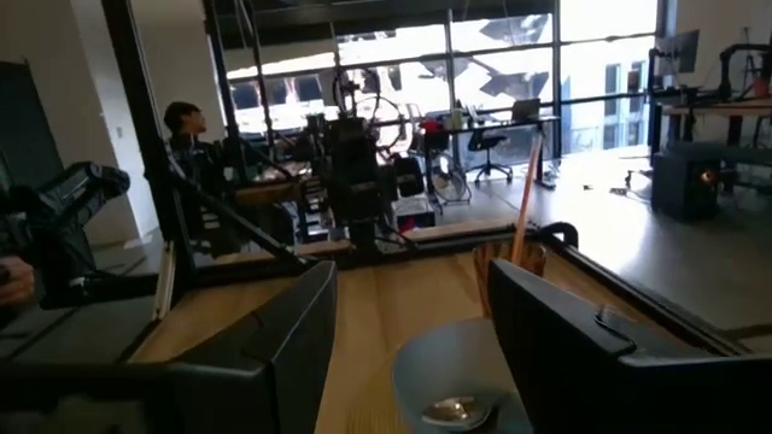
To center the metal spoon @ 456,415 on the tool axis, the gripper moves 6 centimeters right and 26 centimeters down.
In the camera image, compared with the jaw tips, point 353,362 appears lower.
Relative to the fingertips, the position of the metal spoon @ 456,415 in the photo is lower.
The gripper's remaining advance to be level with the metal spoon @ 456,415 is 19 centimeters.
